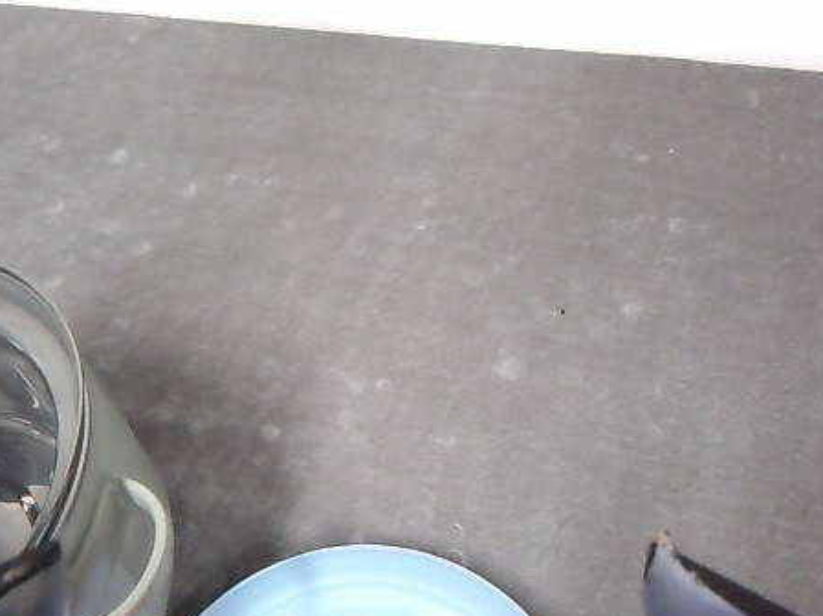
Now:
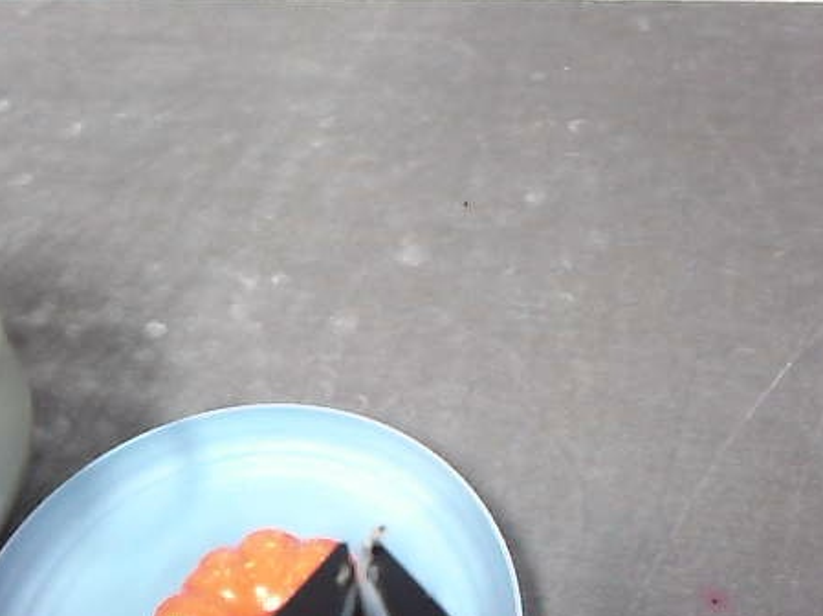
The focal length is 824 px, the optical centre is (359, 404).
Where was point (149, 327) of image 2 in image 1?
[265, 430]
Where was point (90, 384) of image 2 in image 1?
[214, 489]
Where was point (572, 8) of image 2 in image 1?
[681, 71]
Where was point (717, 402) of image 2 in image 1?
[792, 565]
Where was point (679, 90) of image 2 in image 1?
[783, 188]
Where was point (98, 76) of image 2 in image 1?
[208, 126]
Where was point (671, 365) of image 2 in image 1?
[752, 519]
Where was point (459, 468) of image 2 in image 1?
[547, 612]
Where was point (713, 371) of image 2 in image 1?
[791, 530]
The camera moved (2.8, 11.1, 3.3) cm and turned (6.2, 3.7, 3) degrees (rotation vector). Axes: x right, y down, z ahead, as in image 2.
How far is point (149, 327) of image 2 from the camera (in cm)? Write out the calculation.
Same point in image 1: (265, 430)
Lens distortion: small
With the camera's turn undone = (265, 430) rotated by (-6.2, -3.7, -3) degrees = (213, 527)
Disparity in y = 527 - 327 = 200 px
Pixels from centre = 527 - 404 = 123 px
Depth = (focal length * move down - pixels from centre * move ahead) / disparity = (824 * 11.1 - 123 * 3.3) / 200 = (9146.4 - 405.9) / 200 = 8740.5 / 200 = 43.7 cm
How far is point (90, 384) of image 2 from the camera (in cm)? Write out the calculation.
Same point in image 1: (214, 489)
Lens distortion: small
With the camera's turn undone = (214, 489) rotated by (-6.2, -3.7, -3) degrees = (162, 591)
Disparity in y = 591 - 384 = 207 px
Pixels from centre = 591 - 404 = 187 px
Depth = (focal length * move down - pixels from centre * move ahead) / disparity = (824 * 11.1 - 187 * 3.3) / 207 = (9146.4 - 617.1) / 207 = 8529.3 / 207 = 41.2 cm
